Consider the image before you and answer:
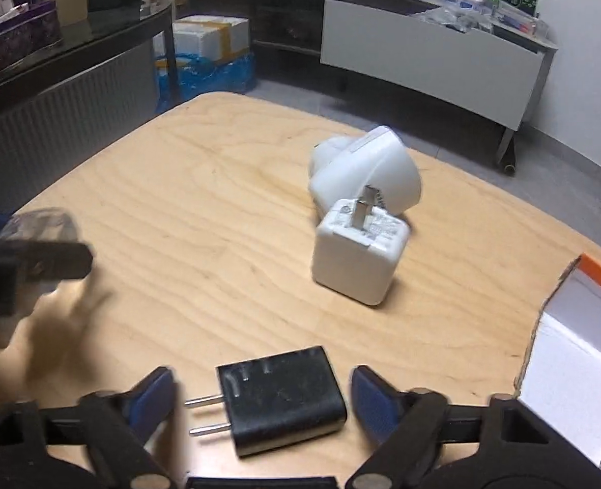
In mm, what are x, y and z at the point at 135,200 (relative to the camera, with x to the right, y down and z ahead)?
(-105, -30, 226)

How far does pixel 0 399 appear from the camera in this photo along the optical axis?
0.397ft

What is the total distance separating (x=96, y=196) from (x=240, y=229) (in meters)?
0.105

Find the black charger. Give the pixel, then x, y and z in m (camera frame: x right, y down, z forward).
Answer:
(284, 406), at (-0.005, 0.055, 0.121)

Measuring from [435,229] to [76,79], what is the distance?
46.0cm

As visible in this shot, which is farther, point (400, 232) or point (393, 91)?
point (393, 91)

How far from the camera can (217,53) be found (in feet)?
3.296

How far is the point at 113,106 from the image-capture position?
0.485 meters

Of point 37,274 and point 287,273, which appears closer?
point 37,274

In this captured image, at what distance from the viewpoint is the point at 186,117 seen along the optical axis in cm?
30.9

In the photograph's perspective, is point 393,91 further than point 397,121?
Yes

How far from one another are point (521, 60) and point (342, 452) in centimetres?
94.3

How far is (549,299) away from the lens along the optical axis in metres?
0.181

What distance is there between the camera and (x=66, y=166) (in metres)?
0.442

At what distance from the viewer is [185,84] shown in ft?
3.266

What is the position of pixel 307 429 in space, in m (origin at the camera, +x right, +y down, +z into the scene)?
(0.003, 0.064, 0.122)

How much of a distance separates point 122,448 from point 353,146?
6.79 inches

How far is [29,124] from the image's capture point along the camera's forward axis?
368mm
